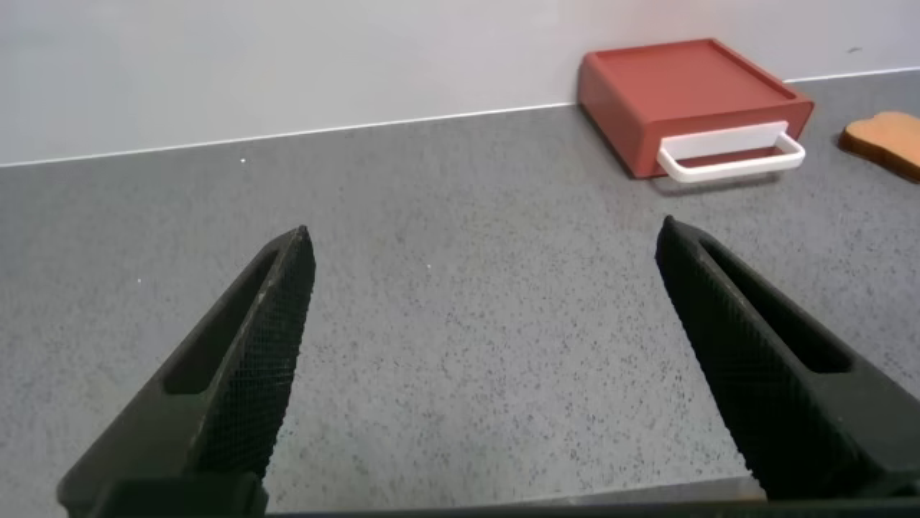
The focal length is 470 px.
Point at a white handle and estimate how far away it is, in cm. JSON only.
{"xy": [765, 135], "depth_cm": 53.1}
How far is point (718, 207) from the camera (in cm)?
51.7
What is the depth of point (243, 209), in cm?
58.8
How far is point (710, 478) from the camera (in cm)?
31.5
